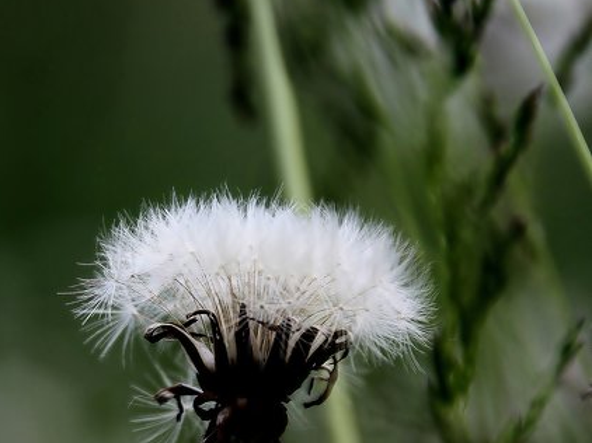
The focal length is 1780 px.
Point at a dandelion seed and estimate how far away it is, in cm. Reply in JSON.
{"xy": [254, 306], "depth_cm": 16.3}
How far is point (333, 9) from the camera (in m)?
0.20
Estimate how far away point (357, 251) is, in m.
0.17
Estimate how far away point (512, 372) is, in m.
0.20
